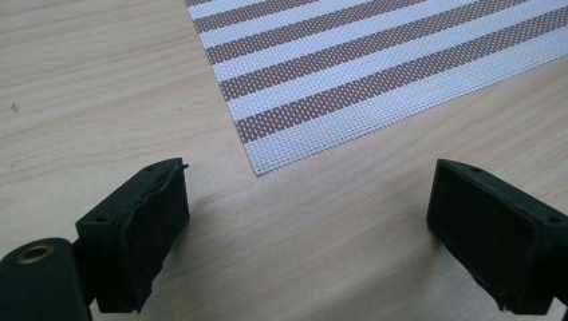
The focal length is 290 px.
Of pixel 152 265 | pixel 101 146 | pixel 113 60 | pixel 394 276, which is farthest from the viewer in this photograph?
pixel 113 60

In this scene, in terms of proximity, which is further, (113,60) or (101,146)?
(113,60)

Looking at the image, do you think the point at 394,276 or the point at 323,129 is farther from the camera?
the point at 323,129

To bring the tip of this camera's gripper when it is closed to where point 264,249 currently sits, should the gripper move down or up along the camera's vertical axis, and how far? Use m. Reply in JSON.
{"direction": "down", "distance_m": 0.022}

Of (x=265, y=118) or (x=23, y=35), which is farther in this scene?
(x=23, y=35)

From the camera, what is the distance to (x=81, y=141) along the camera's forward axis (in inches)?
4.57

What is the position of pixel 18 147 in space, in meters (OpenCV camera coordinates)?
(-0.106, -0.005, 0.115)

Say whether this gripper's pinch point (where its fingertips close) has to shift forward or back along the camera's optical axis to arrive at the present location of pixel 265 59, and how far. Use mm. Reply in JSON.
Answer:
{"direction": "forward", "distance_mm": 22}

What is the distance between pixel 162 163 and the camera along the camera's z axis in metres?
0.08

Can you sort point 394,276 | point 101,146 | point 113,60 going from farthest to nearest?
point 113,60 > point 101,146 > point 394,276

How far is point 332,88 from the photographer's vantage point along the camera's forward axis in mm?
128

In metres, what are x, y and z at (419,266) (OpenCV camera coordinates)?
(0.045, 0.035, 0.095)

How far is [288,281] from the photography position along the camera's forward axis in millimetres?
93

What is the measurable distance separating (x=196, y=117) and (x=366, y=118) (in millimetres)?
71

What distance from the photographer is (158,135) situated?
0.12 m

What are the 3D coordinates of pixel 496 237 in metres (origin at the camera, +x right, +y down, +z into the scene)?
(0.047, 0.017, 0.064)

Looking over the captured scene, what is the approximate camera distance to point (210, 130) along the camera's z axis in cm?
11.8

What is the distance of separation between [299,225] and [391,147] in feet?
0.16

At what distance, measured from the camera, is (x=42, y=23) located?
148mm

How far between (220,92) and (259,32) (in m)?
0.04

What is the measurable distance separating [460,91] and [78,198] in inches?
6.31

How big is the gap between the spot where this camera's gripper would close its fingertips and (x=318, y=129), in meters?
0.02

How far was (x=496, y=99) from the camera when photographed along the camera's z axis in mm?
126

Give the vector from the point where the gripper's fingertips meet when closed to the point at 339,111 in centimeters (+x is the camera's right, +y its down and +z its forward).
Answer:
(1.4, -2.8, 0.9)

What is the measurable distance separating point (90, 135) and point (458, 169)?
0.432 feet

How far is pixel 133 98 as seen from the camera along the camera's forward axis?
126 millimetres

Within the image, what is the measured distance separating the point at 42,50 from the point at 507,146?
212 millimetres
